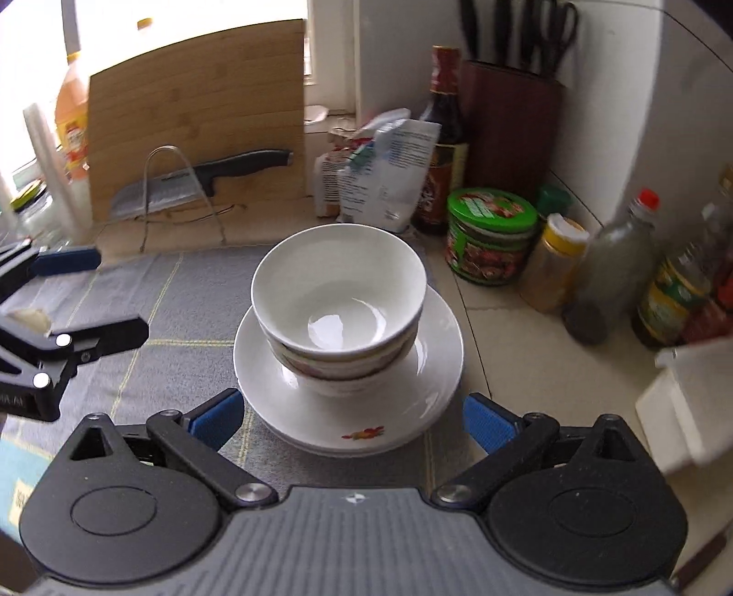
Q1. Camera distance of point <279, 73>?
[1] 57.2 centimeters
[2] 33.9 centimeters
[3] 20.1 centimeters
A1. 2

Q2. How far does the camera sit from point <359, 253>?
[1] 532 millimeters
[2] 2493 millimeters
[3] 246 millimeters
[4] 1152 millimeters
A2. 3

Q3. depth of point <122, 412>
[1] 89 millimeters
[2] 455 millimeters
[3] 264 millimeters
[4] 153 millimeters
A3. 3

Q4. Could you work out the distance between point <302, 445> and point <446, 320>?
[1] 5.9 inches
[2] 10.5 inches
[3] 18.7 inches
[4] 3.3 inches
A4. 1

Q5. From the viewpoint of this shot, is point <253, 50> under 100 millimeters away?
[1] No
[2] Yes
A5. 1

